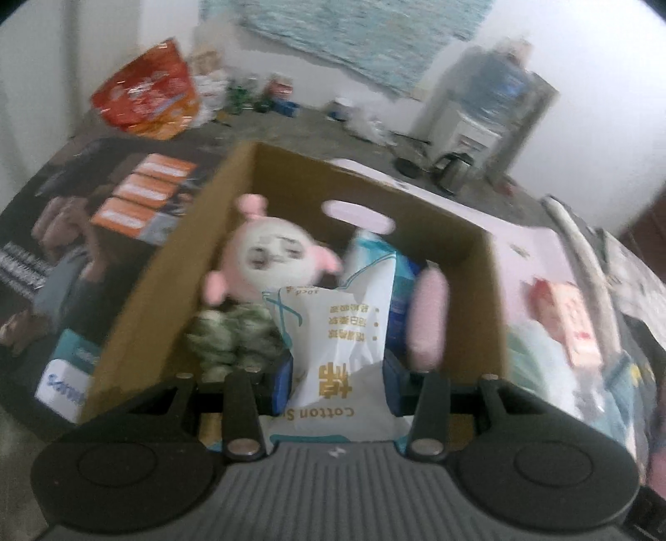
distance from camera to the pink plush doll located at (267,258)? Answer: Approximately 26.9 centimetres.
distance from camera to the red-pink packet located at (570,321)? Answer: Approximately 40.7 centimetres.
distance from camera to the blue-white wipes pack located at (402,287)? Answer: Approximately 32.9 centimetres.
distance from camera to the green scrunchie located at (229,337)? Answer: Approximately 25.6 centimetres.
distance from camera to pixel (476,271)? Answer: Approximately 31.7 centimetres.
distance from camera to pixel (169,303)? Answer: Approximately 21.2 centimetres.
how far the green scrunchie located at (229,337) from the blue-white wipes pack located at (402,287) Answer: Approximately 18.5 centimetres.
